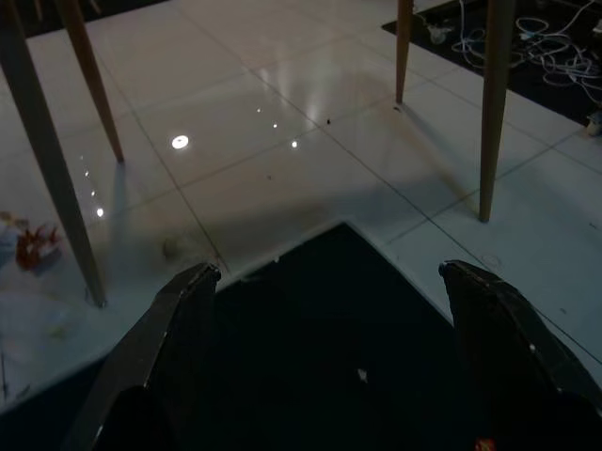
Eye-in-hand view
1. What distance is the point at (x=8, y=352) from the camera at in metres? Leave out the unit.
0.858
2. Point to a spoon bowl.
Not found.
3. how far away is the point at (x=74, y=379) from the camera in this shot
(Unit: metres) Leave out the unit.
0.815
